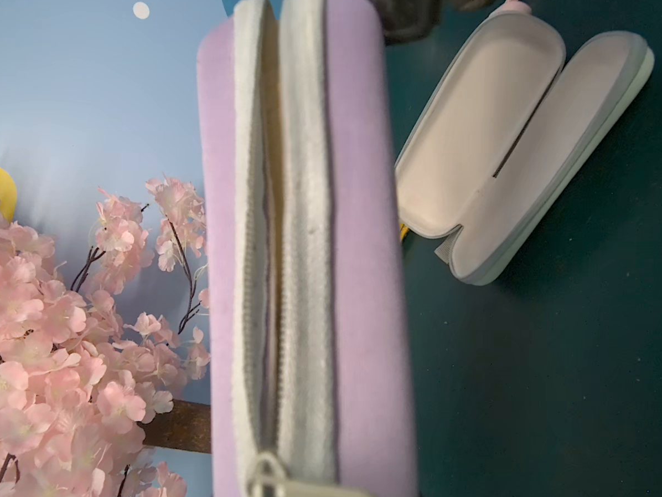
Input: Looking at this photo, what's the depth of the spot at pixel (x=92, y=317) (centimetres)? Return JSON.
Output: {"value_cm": 36.3}
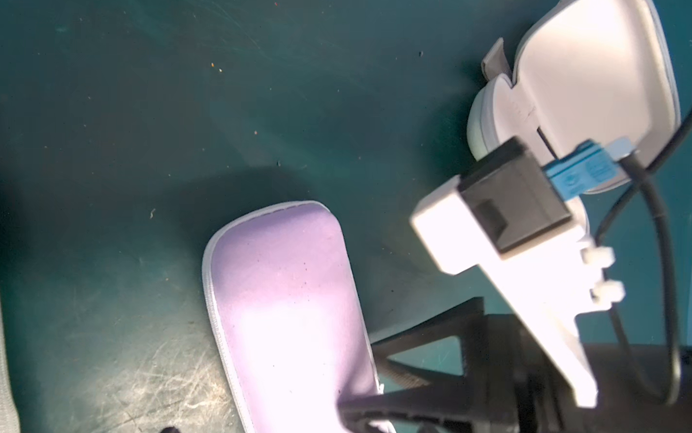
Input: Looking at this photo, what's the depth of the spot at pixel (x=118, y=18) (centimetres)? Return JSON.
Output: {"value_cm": 15.2}
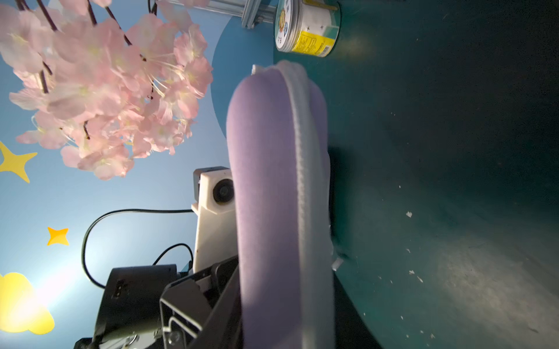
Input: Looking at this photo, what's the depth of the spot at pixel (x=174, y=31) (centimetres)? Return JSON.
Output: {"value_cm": 17.2}
